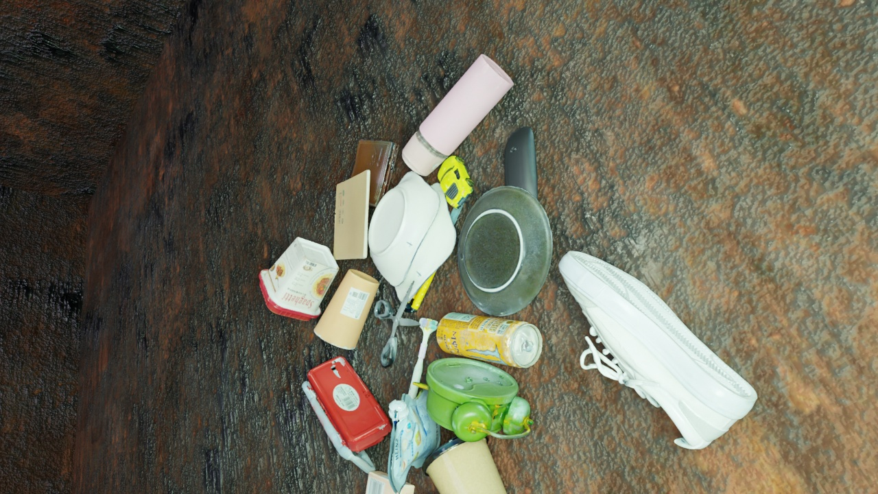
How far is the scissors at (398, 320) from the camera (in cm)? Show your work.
Edge pixels: (413, 281), (384, 366)
True span across the view ≈ 14.1 cm
Span in the image = √((413 - 384)² + (366 - 281)²) = 90 px
Focal length ≈ 630 px
Depth = focal length × true span / span in the image = 630 × 14.1 / 90 = 98.7 cm
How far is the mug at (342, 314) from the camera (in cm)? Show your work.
Edge pixels: (367, 274), (332, 345)
True span across the view ≈ 13.7 cm
Span in the image = √((367 - 332)² + (345 - 274)²) = 79 px
Depth = focal length × true span / span in the image = 630 × 13.7 / 79 = 109.3 cm
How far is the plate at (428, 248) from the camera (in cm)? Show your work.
Edge pixels: (439, 184), (399, 297)
True span across the view ≈ 18.9 cm
Span in the image = √((439 - 399)² + (297 - 184)²) = 120 px
Depth = focal length × true span / span in the image = 630 × 18.9 / 120 = 99.2 cm
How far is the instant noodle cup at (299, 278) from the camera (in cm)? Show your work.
Edge pixels: (311, 241), (280, 315)
True span across the view ≈ 15.2 cm
Span in the image = √((311 - 280)² + (315 - 241)²) = 80 px
Depth = focal length × true span / span in the image = 630 × 15.2 / 80 = 119.7 cm
